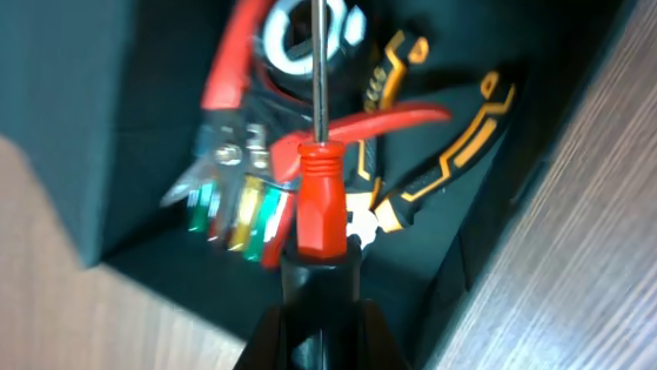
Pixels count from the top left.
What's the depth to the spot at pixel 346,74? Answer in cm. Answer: Approximately 18.4 centimeters.
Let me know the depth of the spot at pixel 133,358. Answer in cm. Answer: Around 33.8 centimeters.
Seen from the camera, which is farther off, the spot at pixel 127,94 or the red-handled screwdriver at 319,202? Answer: It's the spot at pixel 127,94.
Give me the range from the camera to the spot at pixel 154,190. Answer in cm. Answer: 22.9 centimeters.
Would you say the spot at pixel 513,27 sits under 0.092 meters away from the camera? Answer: no
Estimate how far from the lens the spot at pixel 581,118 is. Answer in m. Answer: I'd estimate 0.194 meters.
